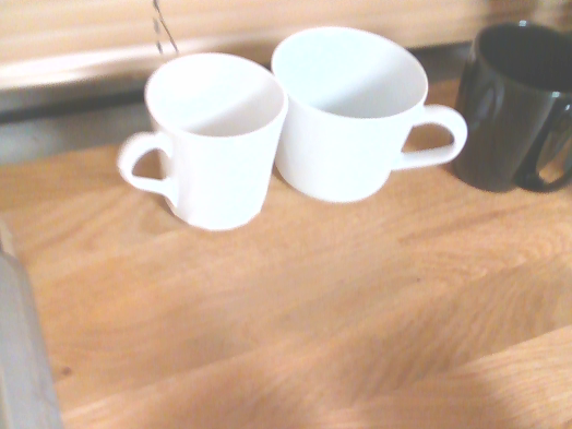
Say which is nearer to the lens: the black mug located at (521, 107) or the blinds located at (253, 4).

black mug

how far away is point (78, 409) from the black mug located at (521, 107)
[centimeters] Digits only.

30.7

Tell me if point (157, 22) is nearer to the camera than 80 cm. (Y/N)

Y

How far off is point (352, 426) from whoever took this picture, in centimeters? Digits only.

34.1

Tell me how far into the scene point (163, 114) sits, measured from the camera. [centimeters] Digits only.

38.8

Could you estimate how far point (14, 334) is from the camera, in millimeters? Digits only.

347

